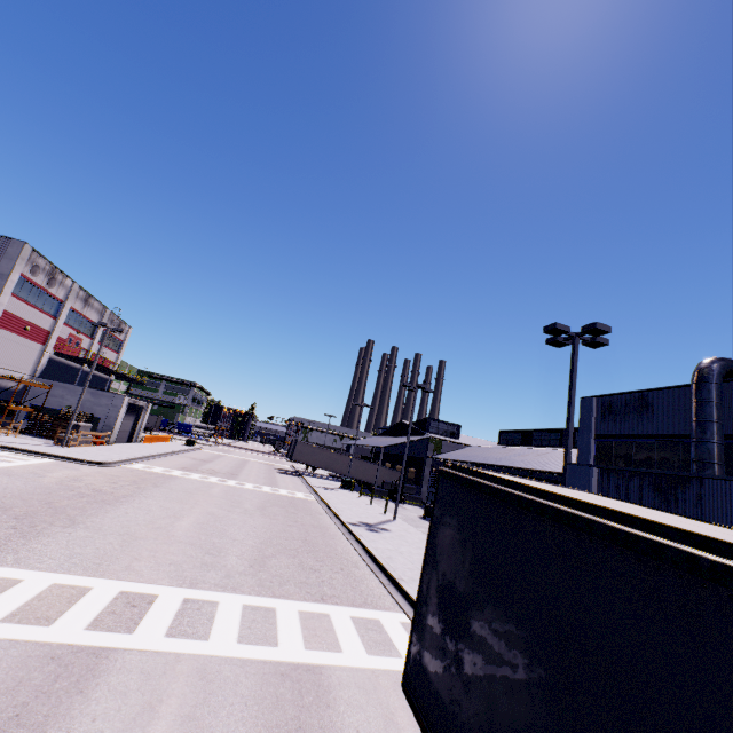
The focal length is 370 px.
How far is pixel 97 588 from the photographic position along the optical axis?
8484 mm

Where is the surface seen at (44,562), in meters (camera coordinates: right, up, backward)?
(-8.06, -4.91, -9.16)

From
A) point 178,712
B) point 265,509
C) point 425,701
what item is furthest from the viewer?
point 265,509

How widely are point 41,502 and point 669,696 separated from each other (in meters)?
18.9

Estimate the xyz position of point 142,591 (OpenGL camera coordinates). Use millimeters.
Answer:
(-5350, -5378, -8758)

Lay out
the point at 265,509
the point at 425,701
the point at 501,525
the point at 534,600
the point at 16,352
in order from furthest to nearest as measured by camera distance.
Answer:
the point at 16,352, the point at 265,509, the point at 425,701, the point at 501,525, the point at 534,600

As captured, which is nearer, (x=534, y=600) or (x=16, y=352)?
(x=534, y=600)

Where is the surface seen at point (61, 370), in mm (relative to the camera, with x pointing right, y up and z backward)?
(-32584, -428, -39125)

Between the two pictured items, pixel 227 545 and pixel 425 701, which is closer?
pixel 425 701

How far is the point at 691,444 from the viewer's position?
1545cm

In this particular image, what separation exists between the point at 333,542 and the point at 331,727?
11.9m

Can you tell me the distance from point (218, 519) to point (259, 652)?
1093 centimetres

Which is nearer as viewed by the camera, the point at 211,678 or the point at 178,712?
the point at 178,712

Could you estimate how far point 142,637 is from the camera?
6988mm

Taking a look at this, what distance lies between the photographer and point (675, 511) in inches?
358

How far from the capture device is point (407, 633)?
9.42 m

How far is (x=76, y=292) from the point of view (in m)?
37.8

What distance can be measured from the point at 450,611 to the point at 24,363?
4351cm

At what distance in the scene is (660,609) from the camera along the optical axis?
2123 millimetres

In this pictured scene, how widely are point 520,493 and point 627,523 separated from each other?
3.59ft

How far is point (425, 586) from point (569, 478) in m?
9.58

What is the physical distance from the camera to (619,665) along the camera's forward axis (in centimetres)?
226

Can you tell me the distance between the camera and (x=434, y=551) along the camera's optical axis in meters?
4.70
